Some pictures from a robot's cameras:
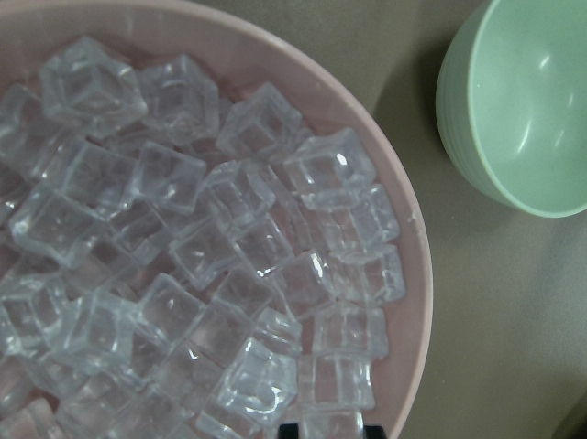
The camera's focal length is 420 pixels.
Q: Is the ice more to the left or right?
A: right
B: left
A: B
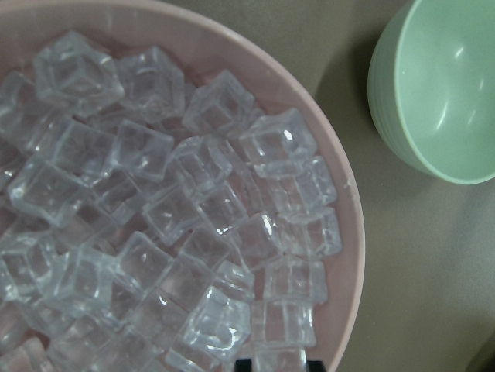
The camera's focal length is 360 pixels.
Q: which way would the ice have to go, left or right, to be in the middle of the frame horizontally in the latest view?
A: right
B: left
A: A
